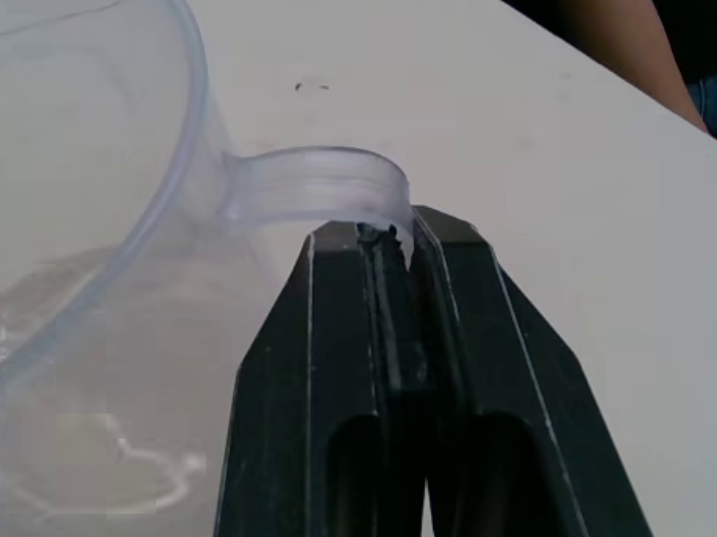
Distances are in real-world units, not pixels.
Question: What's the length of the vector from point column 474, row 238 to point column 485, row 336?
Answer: 1.5 cm

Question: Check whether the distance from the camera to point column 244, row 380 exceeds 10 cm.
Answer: no

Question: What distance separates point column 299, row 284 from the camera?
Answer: 7.1 cm

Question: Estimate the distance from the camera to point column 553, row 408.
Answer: 6.0 cm

